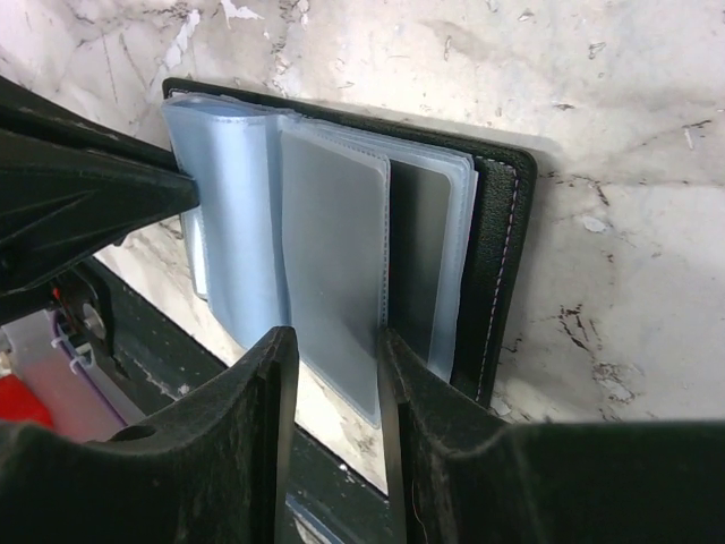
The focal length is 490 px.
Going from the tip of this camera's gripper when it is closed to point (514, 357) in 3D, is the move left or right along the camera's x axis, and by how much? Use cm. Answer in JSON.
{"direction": "right", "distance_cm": 5.3}

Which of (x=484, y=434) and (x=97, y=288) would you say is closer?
(x=484, y=434)

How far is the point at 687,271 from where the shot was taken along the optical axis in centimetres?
10.7

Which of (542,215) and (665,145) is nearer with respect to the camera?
(665,145)

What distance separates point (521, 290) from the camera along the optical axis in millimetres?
134

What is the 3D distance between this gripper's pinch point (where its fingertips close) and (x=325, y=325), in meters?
0.032

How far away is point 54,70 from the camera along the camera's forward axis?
0.263m

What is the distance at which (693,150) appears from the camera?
9.8 cm

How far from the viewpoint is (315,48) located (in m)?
0.147

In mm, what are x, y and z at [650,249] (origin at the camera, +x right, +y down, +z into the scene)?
(64, -5, 110)

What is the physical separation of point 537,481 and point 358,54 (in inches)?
5.15

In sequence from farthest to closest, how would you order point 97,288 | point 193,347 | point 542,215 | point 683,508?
point 97,288 > point 193,347 > point 542,215 > point 683,508

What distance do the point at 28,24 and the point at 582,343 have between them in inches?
12.42

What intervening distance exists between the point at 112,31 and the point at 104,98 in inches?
1.50

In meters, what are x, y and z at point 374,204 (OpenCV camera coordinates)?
(0.003, -0.019, 0.140)

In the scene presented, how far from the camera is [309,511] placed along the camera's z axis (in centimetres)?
27.0

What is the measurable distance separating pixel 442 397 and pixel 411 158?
6.9 centimetres

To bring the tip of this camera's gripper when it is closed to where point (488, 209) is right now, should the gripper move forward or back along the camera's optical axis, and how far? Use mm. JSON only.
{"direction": "back", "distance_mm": 22}

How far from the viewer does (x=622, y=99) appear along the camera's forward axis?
0.335 feet

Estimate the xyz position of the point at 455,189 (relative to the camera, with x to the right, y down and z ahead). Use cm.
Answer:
(2.4, -2.1, 12.8)

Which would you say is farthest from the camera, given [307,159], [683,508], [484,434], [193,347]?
[193,347]

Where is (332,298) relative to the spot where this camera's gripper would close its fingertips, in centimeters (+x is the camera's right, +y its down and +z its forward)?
(-0.2, -1.0, 2.2)

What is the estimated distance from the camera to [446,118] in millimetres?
129

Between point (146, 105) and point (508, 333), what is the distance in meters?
0.183

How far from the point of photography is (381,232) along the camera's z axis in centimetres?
14.2
